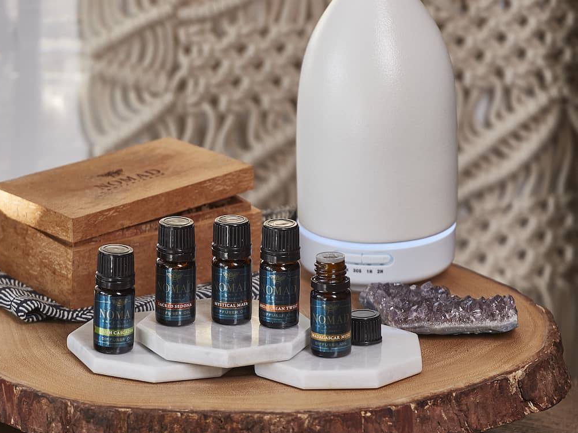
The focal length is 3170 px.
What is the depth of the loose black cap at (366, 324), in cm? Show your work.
Edge pixels: (366, 308), (366, 345)
True size ≈ 2.1 cm
Apparent size = 345 - 308 = 37 px
Distance from the camera = focal length × true size / apparent size = 3170 × 2.1 / 37 = 179.9 cm
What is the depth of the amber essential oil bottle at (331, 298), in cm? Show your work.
Edge pixels: (331, 251), (331, 358)
True size ≈ 5.7 cm
Apparent size = 358 - 251 = 107 px
Distance from the camera = focal length × true size / apparent size = 3170 × 5.7 / 107 = 168.9 cm
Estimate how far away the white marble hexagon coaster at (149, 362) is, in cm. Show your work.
Edge pixels: (77, 328), (214, 377)
True size ≈ 7.9 cm
Apparent size = √((214 - 77)² + (377 - 328)²) = 145 px
Distance from the camera = focal length × true size / apparent size = 3170 × 7.9 / 145 = 172.7 cm
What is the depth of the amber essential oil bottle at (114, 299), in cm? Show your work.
Edge pixels: (115, 244), (112, 354)
True size ≈ 5.9 cm
Apparent size = √((115 - 112)² + (354 - 244)²) = 110 px
Distance from the camera = focal length × true size / apparent size = 3170 × 5.9 / 110 = 170.0 cm
